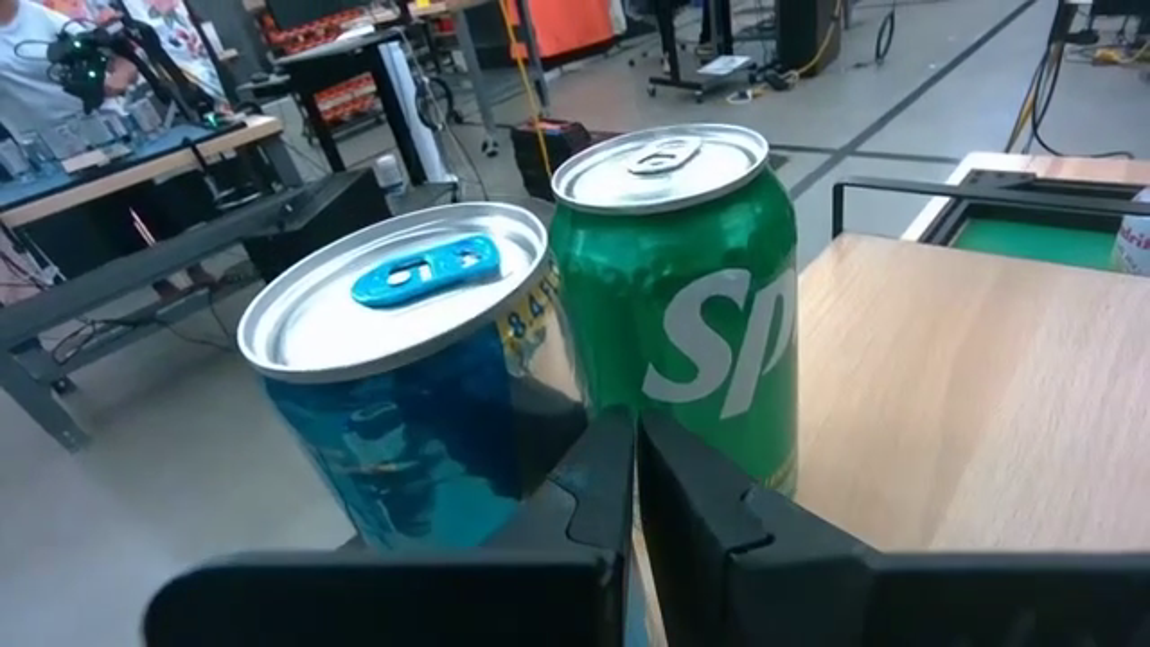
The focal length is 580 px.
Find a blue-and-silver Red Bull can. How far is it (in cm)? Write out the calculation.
Position in the image: (401, 333)
Edges: (310, 455), (555, 293)
Apparent span = √((555 - 310)² + (455 - 293)²) = 294 px
Actual span ≈ 4.5 cm
Depth = focal length × actual span / apparent span = 580 × 4.5 / 294 = 8.9 cm
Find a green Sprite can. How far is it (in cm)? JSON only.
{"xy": [672, 227], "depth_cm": 12.8}
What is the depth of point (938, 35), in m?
4.127
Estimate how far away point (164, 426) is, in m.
2.096
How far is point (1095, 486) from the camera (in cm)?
18.0
